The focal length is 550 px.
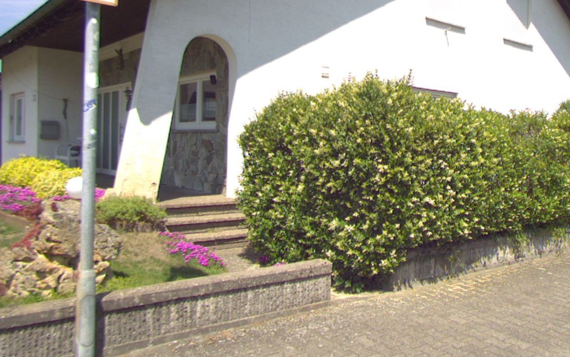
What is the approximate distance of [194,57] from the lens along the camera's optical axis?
410 inches

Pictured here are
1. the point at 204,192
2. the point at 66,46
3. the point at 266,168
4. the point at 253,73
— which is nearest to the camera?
the point at 266,168

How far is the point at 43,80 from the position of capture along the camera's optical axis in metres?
15.1

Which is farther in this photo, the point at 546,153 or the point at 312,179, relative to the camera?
the point at 546,153

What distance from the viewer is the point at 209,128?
33.8 ft

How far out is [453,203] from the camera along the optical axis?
18.4ft

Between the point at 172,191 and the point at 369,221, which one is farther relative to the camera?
the point at 172,191

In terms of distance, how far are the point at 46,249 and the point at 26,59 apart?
12255 mm

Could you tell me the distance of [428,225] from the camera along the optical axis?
541 cm

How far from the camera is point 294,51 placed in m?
9.38

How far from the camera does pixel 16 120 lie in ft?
58.4

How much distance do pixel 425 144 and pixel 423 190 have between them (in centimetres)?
44

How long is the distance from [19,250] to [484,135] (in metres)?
4.59

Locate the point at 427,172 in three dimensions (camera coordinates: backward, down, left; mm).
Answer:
(-5342, -56, -1407)

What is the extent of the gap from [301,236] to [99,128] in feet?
10.3

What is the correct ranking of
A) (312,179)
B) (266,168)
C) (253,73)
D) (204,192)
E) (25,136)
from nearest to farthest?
1. (312,179)
2. (266,168)
3. (253,73)
4. (204,192)
5. (25,136)

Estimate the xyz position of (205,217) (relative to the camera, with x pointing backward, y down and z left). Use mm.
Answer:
(-8215, 529, 1106)

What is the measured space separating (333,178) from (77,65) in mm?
11814

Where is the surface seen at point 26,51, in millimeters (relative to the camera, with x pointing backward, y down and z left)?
(-15809, -3284, 6799)

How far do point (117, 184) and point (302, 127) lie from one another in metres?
3.14

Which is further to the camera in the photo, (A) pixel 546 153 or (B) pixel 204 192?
(B) pixel 204 192

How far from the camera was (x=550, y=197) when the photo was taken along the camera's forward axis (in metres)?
6.86

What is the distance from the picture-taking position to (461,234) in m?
5.95
